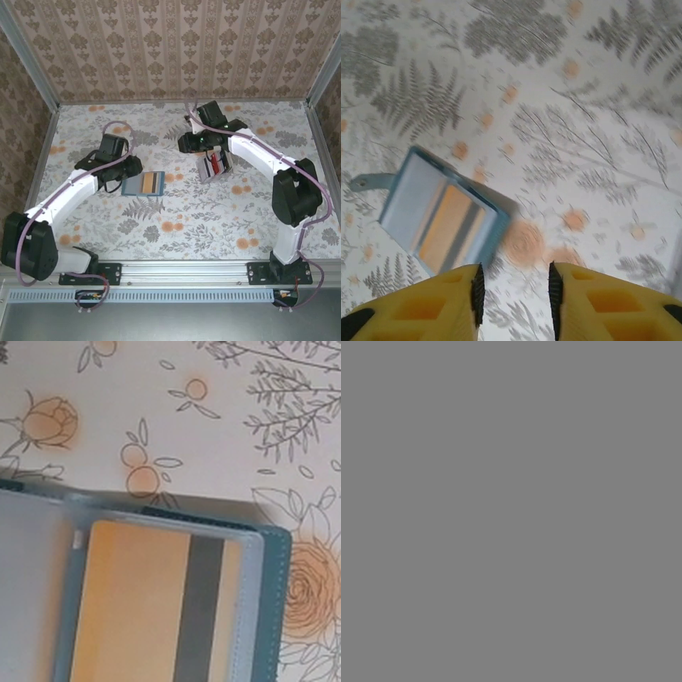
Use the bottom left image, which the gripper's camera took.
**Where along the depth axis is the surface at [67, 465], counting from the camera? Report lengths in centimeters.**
21.5

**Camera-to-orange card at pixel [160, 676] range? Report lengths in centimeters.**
20.8

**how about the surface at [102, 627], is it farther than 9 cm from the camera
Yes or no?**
Yes

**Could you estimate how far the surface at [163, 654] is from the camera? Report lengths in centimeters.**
20.9

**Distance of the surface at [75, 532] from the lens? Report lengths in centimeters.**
20.2

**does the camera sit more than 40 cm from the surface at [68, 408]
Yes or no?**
No

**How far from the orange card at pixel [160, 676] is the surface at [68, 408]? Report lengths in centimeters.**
9.8

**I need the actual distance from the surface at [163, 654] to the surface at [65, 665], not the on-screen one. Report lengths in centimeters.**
3.3

